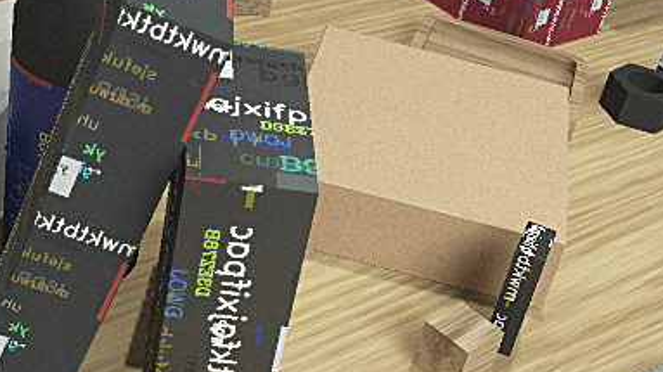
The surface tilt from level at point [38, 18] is 64 deg.
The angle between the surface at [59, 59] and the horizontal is 90 deg.
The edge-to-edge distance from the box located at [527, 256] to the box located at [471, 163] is 14 mm.
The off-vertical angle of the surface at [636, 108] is 0 deg.
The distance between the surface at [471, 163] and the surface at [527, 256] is 88 mm.
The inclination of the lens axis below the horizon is 32 deg.
